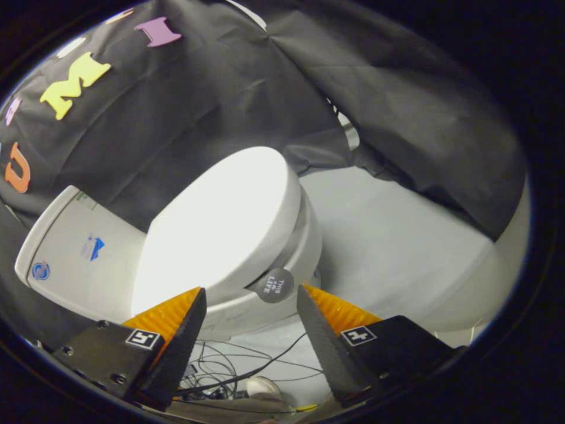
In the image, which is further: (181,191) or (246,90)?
(181,191)

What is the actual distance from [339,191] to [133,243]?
787 mm

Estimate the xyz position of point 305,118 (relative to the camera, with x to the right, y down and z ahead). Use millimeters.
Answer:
(127, -515, 812)

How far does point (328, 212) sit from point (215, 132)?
0.68 m

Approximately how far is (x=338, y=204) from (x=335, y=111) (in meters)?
0.52

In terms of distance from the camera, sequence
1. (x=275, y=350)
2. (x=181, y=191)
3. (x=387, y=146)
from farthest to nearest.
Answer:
(x=181, y=191) > (x=387, y=146) > (x=275, y=350)

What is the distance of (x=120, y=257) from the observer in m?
0.36

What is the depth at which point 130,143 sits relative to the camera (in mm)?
613

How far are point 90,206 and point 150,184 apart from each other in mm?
508

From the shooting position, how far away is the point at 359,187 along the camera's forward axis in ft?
2.40

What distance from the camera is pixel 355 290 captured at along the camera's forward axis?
47.2cm

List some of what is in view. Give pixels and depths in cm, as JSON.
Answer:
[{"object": "black cloth wall", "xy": [223, 88], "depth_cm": 66.4}]

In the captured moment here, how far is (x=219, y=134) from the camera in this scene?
82.9 cm

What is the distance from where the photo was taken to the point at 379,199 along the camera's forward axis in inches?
25.58

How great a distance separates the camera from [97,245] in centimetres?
31.0

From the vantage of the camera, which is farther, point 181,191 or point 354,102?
point 181,191

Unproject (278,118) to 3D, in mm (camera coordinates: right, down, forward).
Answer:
(-4, -530, 836)

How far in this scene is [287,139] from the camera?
938mm
